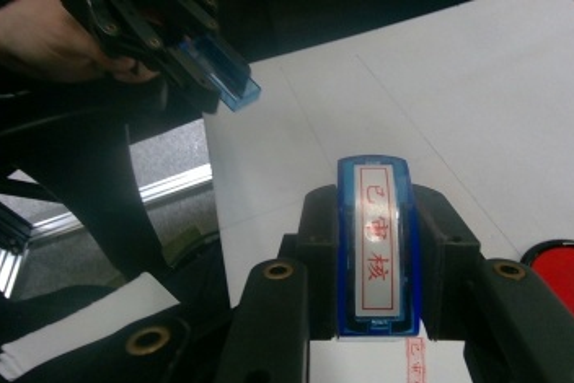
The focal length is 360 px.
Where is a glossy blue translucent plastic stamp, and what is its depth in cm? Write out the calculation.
Location: (377, 217)
Edges: (379, 155), (379, 334)
Size in pixels = 334 - 155 = 179 px
Real size ~ 4.5 cm
Distance from the camera = focal length * real size / size in pixels = 360 * 4.5 / 179 = 9.1 cm
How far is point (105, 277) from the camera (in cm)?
112.9
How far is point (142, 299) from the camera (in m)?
0.286
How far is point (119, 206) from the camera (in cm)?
40.1
